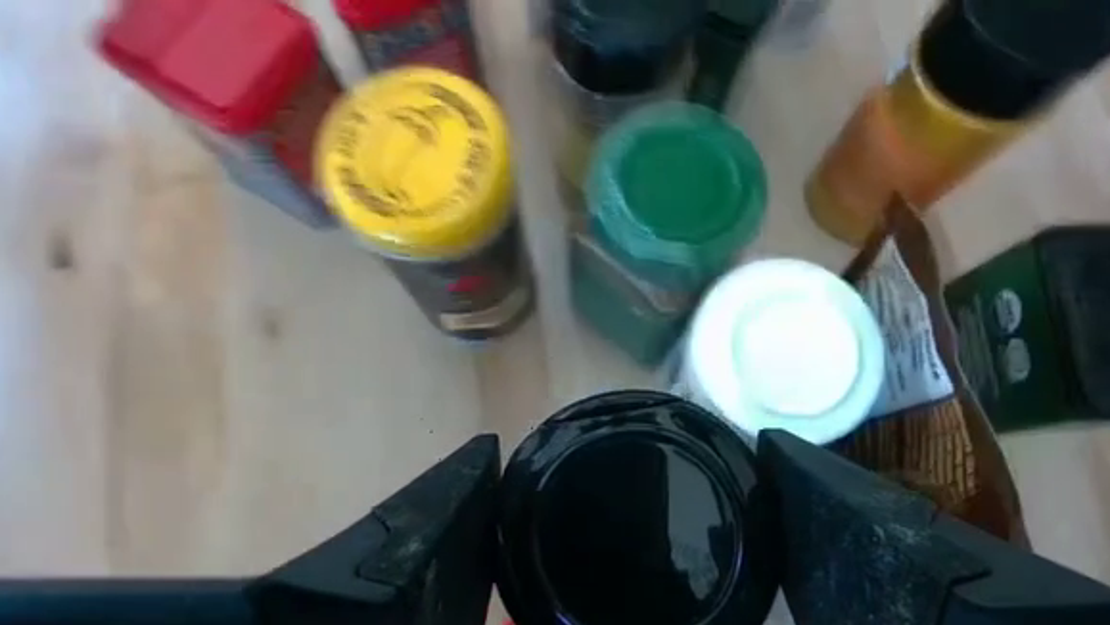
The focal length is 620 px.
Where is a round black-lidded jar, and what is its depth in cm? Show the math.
Location: (624, 537)
Endpoints: (497, 539), (777, 539)
Size in the image = 777 − 497 = 280 px
Physical size ≈ 4.2 cm
Distance from the camera = focal length × physical size ÷ size in the image = 620 × 4.2 ÷ 280 = 9.3 cm
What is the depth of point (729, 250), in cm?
15.3
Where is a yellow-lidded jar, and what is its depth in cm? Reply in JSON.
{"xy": [415, 163], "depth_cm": 15.7}
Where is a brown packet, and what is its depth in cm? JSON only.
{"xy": [919, 374], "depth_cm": 15.2}
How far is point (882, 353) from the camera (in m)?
0.148
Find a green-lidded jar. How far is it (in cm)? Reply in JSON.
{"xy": [673, 192], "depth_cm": 15.6}
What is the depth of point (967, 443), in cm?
14.3
